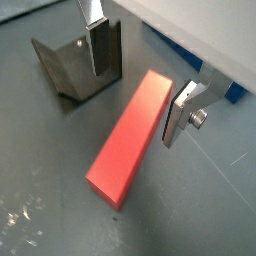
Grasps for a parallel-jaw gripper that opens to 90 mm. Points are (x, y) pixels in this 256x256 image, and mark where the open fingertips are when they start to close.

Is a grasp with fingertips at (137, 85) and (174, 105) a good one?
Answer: No

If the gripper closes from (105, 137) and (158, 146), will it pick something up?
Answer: Yes

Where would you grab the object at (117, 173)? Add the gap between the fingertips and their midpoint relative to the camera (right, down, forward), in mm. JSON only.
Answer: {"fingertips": [[116, 121], [157, 147]], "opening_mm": 63, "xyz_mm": [14, 6, 210]}

